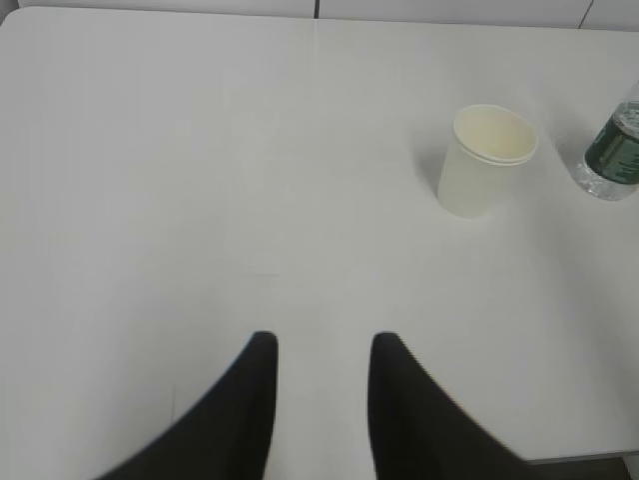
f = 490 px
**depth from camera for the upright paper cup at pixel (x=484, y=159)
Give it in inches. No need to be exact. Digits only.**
16

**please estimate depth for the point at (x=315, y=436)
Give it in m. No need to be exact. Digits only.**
0.33

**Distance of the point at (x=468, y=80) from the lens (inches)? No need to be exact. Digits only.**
24

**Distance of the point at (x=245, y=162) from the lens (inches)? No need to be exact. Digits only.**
19

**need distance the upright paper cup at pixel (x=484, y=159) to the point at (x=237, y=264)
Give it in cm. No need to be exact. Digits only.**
22

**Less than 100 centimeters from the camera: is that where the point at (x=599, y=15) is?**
yep

